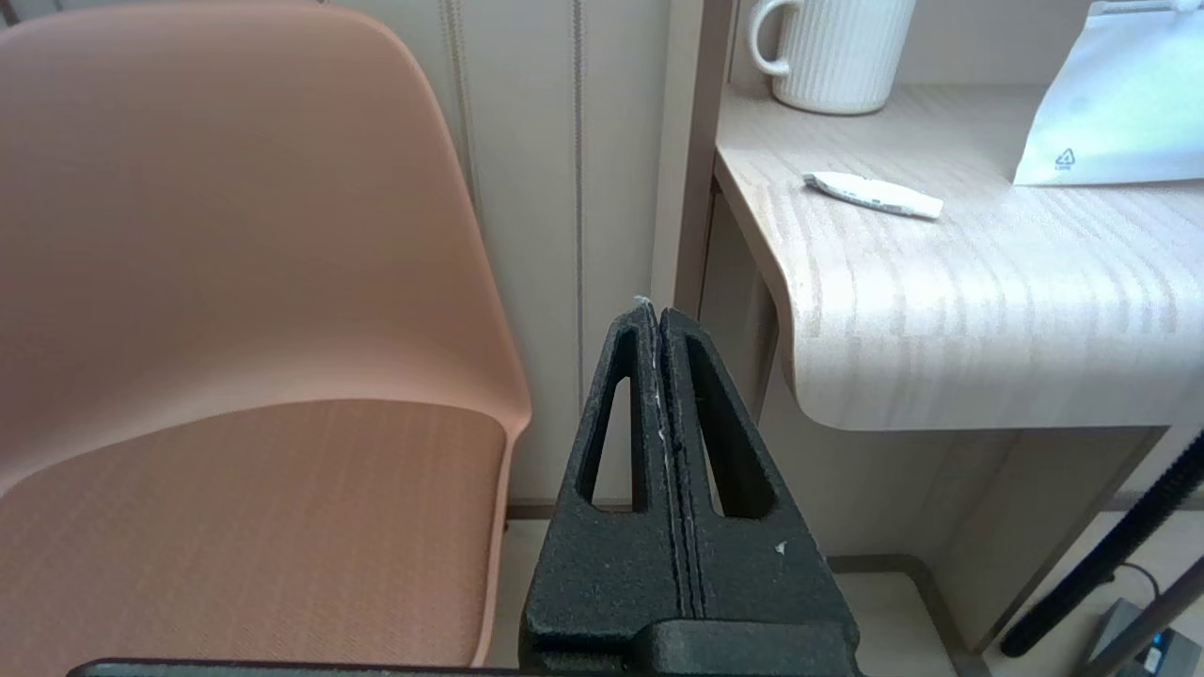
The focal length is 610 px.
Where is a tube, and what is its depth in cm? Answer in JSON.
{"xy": [873, 195], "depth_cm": 32.9}
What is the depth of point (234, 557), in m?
0.49
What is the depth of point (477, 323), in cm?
60.5
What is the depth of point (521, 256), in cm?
70.7
